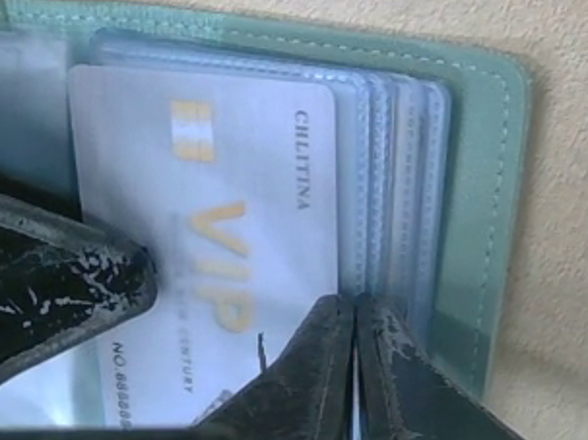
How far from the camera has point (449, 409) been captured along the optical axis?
0.089 meters

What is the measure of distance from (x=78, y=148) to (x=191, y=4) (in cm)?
3.5

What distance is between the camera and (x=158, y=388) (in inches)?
7.11

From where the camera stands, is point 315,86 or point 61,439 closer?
point 61,439

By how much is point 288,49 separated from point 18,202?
0.054m

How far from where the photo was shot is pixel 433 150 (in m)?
0.143

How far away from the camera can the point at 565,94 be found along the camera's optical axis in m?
0.138

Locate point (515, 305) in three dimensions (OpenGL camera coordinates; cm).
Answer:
(4.1, -1.6, -15.5)

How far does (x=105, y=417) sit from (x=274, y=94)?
0.283 ft

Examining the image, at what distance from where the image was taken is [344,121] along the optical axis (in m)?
0.144

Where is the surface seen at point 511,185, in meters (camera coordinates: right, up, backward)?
(0.038, 0.006, -0.145)

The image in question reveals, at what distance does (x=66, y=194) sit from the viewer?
0.565 feet

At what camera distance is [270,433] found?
0.084 metres

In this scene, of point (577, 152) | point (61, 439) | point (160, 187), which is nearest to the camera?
point (61, 439)

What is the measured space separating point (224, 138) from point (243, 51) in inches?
0.69

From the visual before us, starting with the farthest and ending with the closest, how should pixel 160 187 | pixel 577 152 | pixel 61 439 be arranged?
pixel 160 187, pixel 577 152, pixel 61 439

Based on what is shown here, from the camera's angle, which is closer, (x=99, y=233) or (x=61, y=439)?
(x=61, y=439)

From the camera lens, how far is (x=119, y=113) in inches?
6.27

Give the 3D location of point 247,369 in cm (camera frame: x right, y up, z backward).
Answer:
(-0.9, -2.9, -16.9)

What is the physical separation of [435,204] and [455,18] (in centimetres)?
3.2

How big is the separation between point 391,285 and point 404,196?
1.7cm

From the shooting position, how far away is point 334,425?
0.088 metres

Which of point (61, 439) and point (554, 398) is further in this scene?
point (554, 398)
